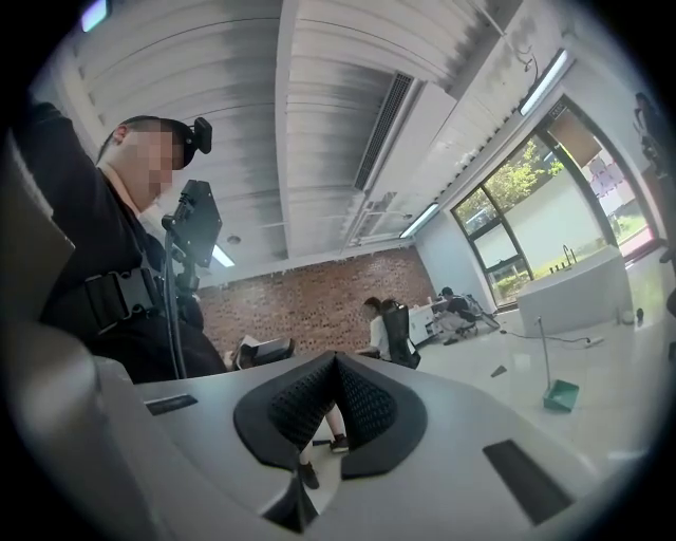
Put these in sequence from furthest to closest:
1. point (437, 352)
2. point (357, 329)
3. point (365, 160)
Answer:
point (357, 329) → point (437, 352) → point (365, 160)

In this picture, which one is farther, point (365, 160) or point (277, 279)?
point (277, 279)

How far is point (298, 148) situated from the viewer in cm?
245.7

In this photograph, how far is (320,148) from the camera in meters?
2.576

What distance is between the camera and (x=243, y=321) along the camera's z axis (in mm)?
4865

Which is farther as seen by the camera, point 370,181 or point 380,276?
point 380,276

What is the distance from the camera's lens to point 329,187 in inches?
142.23

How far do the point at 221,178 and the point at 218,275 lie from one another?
13.355 ft

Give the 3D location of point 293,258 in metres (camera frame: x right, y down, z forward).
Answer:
(-1.438, -0.368, 6.052)

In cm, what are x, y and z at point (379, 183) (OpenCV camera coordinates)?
(112.3, -190.6, 322.0)

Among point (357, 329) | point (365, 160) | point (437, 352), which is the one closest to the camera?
point (365, 160)

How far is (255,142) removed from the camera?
6.890ft

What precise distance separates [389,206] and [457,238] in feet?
10.771

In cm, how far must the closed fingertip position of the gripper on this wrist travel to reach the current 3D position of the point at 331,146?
343.1

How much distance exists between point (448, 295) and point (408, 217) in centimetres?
299.4

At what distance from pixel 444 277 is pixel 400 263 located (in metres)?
2.055

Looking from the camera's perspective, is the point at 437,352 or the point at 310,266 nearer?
the point at 437,352

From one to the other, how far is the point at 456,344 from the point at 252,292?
22.866 ft

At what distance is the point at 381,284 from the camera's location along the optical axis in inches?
248.79

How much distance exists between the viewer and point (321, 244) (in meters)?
6.219

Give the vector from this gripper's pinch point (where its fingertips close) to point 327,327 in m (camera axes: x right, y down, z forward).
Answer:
(-0.062, 2.031, 5.224)

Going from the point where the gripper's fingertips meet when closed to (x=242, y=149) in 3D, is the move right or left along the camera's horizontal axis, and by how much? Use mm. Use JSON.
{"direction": "left", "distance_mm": 1497}

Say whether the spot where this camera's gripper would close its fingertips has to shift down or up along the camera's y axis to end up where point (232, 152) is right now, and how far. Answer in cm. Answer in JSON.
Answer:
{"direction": "up", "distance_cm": 204.6}

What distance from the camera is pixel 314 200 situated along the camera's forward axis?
3.885 m

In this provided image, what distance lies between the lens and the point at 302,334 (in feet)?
16.688

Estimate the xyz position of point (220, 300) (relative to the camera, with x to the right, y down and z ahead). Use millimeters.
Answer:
(-3939, 1183, 4951)

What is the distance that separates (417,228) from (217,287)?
353.86 inches
